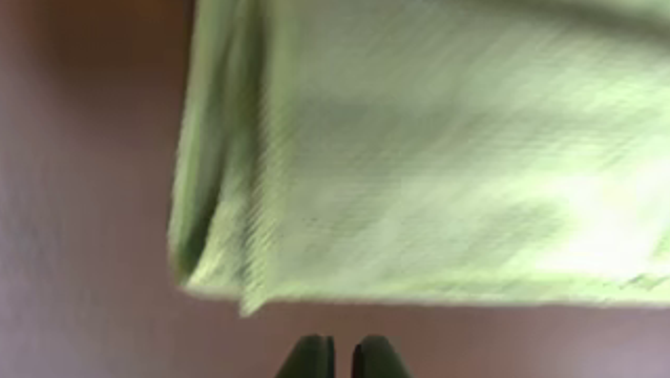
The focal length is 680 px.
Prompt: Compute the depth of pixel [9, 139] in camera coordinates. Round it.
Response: approximately 16 centimetres

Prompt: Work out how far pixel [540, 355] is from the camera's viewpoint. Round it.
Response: approximately 26 centimetres

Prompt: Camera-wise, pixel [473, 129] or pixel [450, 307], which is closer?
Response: pixel [473, 129]

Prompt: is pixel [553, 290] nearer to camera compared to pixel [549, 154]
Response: no

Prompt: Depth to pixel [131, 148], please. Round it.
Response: approximately 17 centimetres

